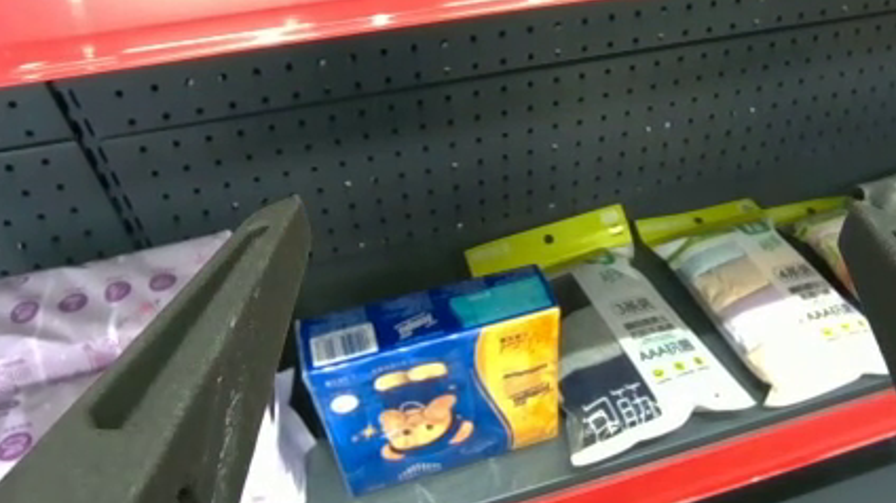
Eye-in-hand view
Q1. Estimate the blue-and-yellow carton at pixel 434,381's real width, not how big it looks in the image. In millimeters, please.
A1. 158 millimeters.

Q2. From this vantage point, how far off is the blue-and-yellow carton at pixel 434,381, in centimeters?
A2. 44.1 centimeters.

